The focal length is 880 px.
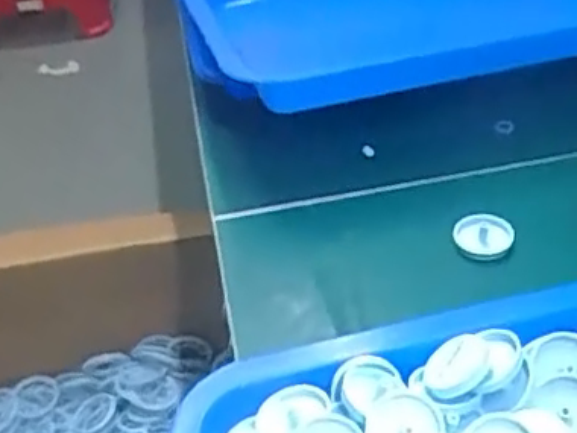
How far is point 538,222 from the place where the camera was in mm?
481

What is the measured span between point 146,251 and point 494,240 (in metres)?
0.79

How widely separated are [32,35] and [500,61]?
7.019 feet

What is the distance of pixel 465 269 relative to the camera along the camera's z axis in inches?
18.33

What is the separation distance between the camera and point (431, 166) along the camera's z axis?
52.6 cm

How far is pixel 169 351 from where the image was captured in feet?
3.55

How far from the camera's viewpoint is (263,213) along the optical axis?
1.659 ft

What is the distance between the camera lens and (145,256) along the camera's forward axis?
120.5cm

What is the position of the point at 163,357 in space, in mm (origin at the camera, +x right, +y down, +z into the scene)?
(-152, 172, 1079)

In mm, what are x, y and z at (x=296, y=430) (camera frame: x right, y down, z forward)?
(3, 85, 350)

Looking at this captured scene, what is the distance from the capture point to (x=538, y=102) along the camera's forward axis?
70.8cm

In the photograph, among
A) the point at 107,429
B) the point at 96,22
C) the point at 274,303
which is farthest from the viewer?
the point at 96,22

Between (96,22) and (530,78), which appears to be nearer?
(530,78)

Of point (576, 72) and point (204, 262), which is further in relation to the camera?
point (204, 262)

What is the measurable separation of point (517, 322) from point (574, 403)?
0.148 ft

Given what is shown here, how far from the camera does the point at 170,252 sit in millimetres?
1186

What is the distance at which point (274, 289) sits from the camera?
46.9 cm

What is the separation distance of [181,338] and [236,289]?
63.3 centimetres

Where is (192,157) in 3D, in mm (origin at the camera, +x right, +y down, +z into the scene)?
(-238, -146, 2185)

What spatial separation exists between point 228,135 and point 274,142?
3.4 centimetres

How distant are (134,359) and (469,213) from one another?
697mm

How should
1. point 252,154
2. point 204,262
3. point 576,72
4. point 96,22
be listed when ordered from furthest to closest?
point 96,22 > point 204,262 > point 576,72 > point 252,154

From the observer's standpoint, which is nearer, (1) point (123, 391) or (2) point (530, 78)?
(2) point (530, 78)
